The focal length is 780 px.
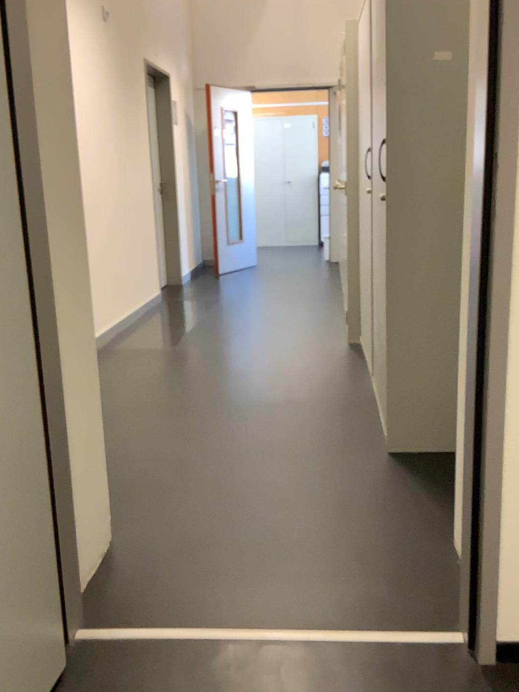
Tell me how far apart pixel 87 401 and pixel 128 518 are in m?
0.53

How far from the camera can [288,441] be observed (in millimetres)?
3151

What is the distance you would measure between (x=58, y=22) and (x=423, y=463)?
1.89 meters

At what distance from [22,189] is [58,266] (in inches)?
12.2

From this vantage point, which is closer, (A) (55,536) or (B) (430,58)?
(A) (55,536)

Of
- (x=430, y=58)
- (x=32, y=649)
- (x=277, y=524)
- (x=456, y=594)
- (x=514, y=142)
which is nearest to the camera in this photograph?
(x=514, y=142)

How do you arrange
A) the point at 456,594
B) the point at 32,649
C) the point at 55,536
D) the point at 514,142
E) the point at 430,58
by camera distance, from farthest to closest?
the point at 430,58 > the point at 456,594 > the point at 55,536 > the point at 32,649 > the point at 514,142

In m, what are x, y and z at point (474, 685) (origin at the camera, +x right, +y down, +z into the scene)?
(0.44, 0.70, 1.60)

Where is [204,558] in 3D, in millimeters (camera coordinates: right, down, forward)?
(-154, 593, 2184)

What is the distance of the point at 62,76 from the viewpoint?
76.0 inches

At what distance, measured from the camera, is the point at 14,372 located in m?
1.47

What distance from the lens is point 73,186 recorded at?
200 centimetres

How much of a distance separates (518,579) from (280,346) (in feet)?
10.6

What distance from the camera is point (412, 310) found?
2.85 meters

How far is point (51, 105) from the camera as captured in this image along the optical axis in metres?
1.85

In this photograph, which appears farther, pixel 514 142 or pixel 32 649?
pixel 32 649

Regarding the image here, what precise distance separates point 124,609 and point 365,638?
593mm

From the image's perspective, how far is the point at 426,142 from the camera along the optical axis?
2710mm

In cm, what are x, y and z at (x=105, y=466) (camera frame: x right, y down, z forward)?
(-57, 45, 293)

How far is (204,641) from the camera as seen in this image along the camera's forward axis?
5.85 ft

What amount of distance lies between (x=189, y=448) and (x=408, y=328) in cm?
98

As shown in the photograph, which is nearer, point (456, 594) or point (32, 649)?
point (32, 649)

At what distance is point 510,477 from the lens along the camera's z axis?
1585mm
